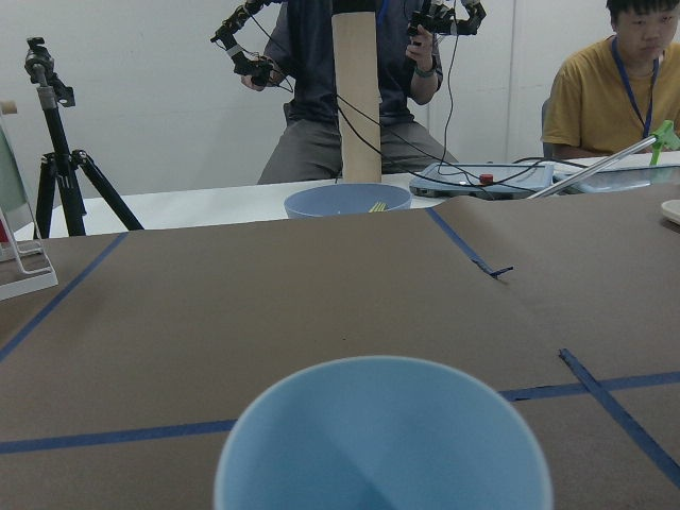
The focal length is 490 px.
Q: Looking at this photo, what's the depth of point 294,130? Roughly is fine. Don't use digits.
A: sixty inches
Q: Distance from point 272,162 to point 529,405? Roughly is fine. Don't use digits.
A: forty-nine inches
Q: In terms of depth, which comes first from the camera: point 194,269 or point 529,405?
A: point 529,405
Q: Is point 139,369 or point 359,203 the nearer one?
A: point 139,369
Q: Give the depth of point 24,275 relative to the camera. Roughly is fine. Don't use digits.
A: twenty inches
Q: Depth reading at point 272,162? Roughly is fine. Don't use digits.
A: fifty-seven inches
